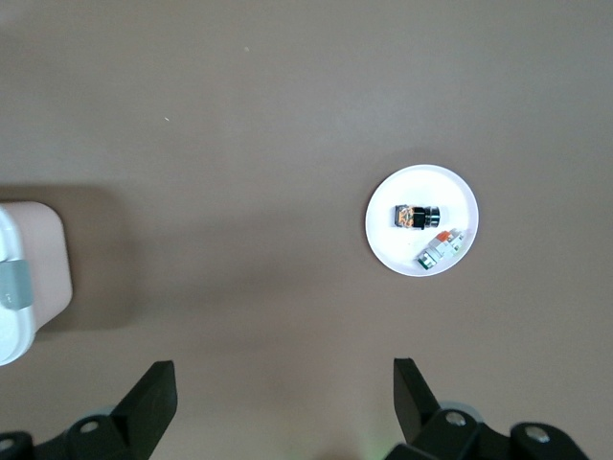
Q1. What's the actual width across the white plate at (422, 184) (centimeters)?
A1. It measures about 18.7 cm.

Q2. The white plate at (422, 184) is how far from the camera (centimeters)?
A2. Depth: 60.9 cm.

